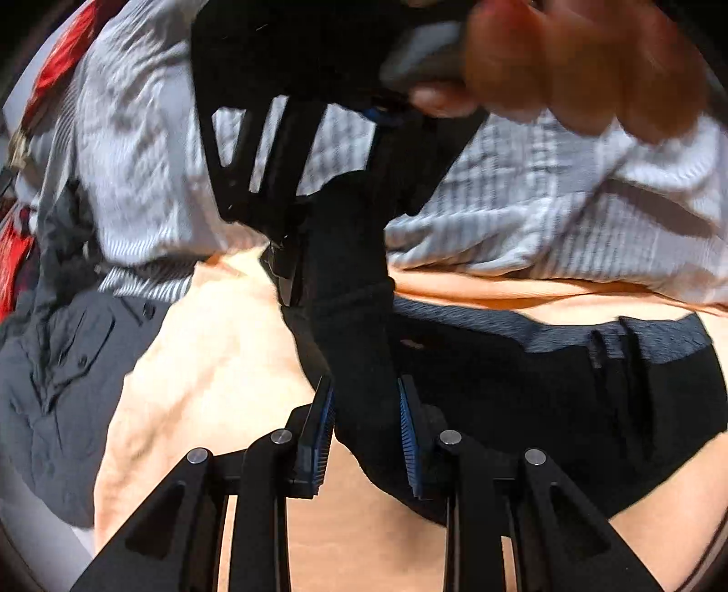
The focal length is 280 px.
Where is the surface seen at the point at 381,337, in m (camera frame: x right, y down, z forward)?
(0.006, 0.011, 0.115)

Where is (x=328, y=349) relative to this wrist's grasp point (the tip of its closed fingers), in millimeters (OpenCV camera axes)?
(-15, -18, -16)

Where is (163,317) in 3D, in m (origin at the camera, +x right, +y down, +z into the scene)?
(-0.258, 0.009, 0.291)

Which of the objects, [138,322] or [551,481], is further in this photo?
[138,322]

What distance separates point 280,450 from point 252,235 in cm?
26.9

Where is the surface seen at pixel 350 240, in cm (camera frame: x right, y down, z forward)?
(-0.7, -3.0, 11.7)

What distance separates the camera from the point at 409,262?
0.909ft

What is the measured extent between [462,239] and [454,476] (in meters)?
0.23

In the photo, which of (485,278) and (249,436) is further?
(485,278)

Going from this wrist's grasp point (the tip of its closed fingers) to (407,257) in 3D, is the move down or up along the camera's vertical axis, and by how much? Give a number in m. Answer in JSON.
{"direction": "up", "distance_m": 0.087}

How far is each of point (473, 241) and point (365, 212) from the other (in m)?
0.17

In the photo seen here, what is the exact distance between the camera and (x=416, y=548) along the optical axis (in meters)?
0.14

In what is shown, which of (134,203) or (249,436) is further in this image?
(134,203)

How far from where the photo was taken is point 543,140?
0.623ft

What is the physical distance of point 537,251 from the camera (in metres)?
0.24

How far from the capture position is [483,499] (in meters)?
0.05

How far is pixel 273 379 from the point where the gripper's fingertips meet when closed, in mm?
130

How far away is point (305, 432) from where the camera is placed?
8.0 centimetres

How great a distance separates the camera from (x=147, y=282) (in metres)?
0.34

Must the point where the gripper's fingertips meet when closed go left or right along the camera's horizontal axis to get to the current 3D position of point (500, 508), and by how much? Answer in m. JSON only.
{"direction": "right", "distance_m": 0.031}

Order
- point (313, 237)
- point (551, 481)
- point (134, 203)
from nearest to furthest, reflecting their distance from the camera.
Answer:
point (551, 481)
point (313, 237)
point (134, 203)

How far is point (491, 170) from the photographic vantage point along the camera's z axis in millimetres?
215

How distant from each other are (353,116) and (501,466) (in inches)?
10.12

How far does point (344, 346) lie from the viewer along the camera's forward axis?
11.4 centimetres

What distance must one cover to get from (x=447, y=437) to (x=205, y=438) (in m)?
0.21

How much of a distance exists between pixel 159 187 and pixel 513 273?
16.80 inches

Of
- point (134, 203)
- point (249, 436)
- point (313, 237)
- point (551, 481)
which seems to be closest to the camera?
point (551, 481)
